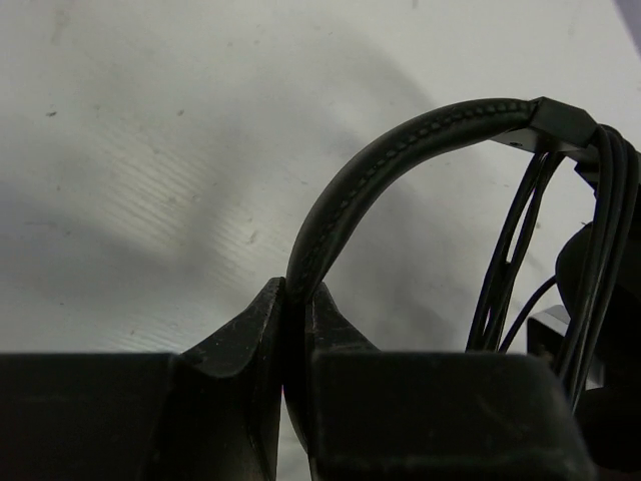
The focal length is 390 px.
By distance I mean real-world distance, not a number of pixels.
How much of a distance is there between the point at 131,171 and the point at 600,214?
0.594ft

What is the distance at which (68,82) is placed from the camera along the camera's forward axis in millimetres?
156

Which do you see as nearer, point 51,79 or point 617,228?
point 617,228

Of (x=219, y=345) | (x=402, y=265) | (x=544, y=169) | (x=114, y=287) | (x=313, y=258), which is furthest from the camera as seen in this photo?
(x=402, y=265)

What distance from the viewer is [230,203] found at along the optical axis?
0.194 m

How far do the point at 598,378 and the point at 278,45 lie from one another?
21.3 centimetres

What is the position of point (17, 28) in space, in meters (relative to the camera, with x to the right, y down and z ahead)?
(-0.111, -0.081, 0.147)

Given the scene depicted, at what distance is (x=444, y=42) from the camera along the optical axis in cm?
25.0

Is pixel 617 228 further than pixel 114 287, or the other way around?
pixel 114 287

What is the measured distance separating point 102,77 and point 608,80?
1.336ft

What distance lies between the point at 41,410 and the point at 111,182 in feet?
0.509

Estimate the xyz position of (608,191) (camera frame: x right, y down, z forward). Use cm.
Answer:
(9.7, -1.7, 12.7)

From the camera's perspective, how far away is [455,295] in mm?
283

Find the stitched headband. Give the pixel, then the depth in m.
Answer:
(401, 150), 0.106 m

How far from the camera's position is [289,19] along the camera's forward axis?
0.650 feet

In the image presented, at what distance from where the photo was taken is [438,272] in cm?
27.1

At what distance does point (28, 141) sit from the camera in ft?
0.499

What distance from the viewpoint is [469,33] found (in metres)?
0.260
